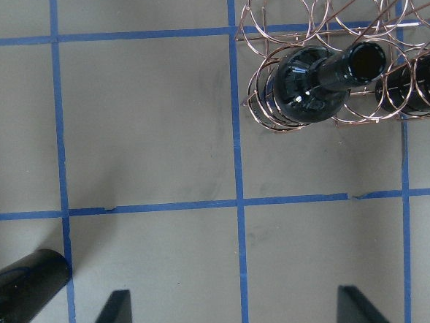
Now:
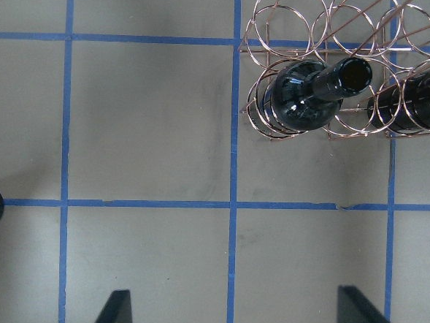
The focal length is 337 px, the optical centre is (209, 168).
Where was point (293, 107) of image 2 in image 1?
[298, 99]
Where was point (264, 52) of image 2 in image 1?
[262, 39]
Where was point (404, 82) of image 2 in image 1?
[415, 61]
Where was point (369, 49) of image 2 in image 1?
[374, 27]
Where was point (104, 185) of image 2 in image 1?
[104, 192]
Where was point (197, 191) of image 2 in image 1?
[201, 190]
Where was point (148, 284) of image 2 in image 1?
[158, 290]
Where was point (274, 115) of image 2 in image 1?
[278, 108]
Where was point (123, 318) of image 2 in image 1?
on the gripper
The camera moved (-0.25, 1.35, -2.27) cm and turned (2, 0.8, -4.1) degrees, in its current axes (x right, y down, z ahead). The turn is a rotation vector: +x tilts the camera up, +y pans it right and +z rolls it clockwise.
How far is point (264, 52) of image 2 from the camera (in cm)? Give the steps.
Match in image 1: (262, 39)
Lens distortion: small
Corrected for the turn = (262, 39) rotated by (-2, -0.8, 4.1) degrees = (265, 56)
Disparity in y = 56 − 52 = 4 px, too small to triangulate
Estimated depth ≈ 49.8 cm
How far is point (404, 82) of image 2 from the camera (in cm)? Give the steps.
Match in image 1: (415, 61)
Lens distortion: small
Corrected for the turn = (415, 61) rotated by (-2, -0.8, 4.1) degrees = (413, 89)
Disparity in x = 413 − 404 = 9 px, too small to triangulate
Estimated depth ≈ 40.1 cm
